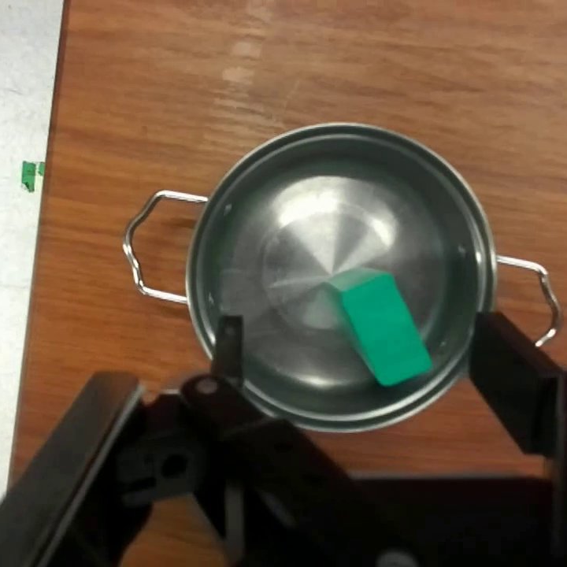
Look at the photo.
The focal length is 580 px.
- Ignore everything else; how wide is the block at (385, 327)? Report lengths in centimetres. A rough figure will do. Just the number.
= 2
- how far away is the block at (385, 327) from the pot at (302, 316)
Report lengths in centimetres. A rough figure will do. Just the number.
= 3
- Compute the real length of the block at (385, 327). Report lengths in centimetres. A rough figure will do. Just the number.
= 4
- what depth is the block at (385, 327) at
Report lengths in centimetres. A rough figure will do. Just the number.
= 18
